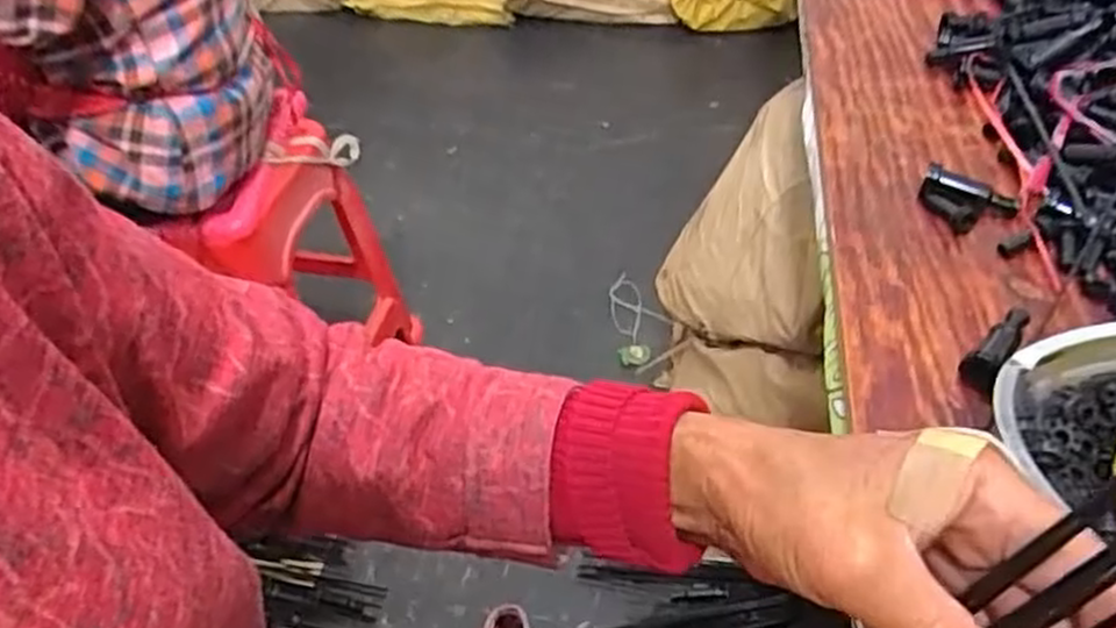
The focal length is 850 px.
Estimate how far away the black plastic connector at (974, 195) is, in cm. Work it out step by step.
Endpoints: (923, 177), (1015, 216)
Physical size ≈ 7.0 cm
Size in pixels = √((1015 − 923)² + (216 − 177)²) = 100 px
Distance from the camera = focal length × physical size ÷ size in pixels = 850 × 7.0 ÷ 100 = 59.5 cm
